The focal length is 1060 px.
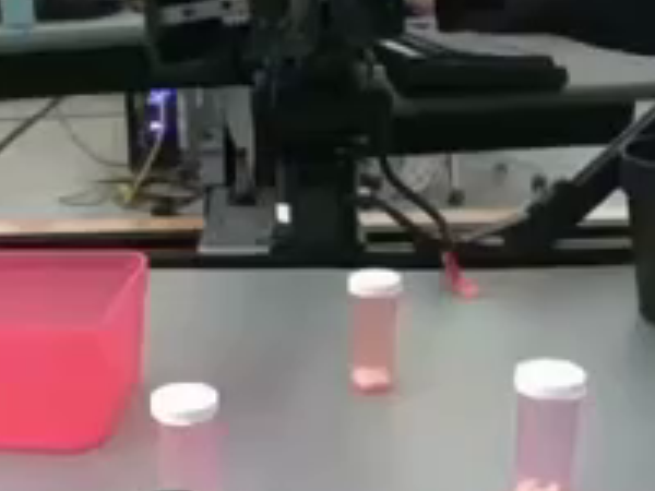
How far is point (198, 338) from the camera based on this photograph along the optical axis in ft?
2.329

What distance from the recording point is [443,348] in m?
0.695

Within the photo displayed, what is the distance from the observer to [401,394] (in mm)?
638

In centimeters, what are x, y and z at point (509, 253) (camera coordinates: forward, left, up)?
(87.1, -13.5, -0.9)

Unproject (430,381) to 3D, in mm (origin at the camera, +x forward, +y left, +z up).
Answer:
(652, -58, -82)

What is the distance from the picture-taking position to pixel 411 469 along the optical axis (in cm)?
56.7

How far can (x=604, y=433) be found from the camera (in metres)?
0.602

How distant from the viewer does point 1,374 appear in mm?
537

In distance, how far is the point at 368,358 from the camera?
642 mm

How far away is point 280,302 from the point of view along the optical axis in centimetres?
76.4

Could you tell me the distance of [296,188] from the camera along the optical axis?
0.824 metres
